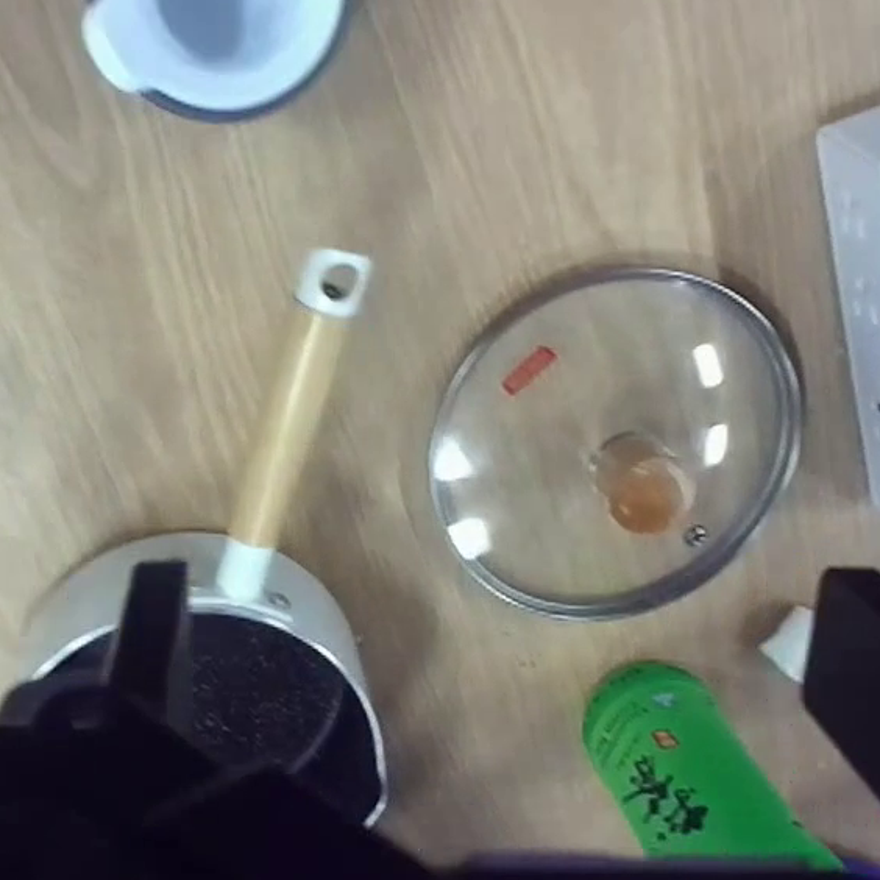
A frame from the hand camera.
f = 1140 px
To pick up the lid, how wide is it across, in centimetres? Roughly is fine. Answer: 16cm.
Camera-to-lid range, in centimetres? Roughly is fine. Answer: 52cm.
